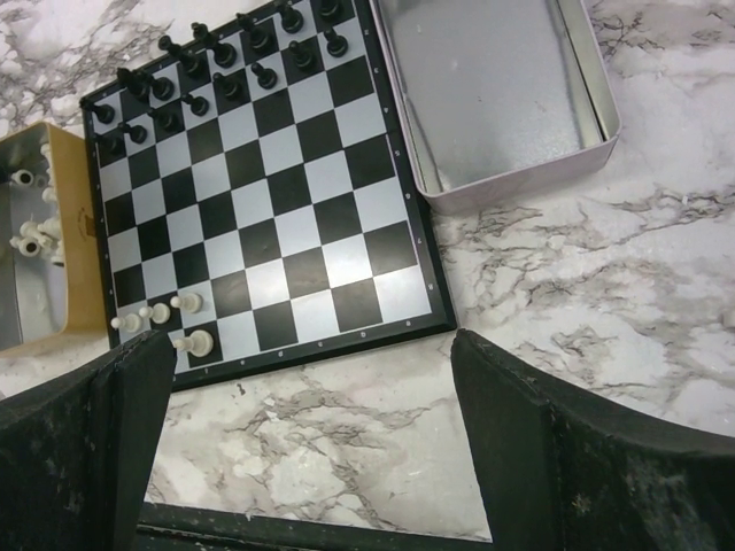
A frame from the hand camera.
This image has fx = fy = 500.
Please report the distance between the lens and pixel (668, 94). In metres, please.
Around 0.315 m.

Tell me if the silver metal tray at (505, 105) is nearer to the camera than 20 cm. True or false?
False

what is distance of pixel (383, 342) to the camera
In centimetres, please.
About 33.4 cm from the camera.

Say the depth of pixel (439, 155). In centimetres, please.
Its depth is about 34.8 cm.

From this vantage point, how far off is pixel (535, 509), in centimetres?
I'd say 9.1 cm.

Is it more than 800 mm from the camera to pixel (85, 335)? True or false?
False

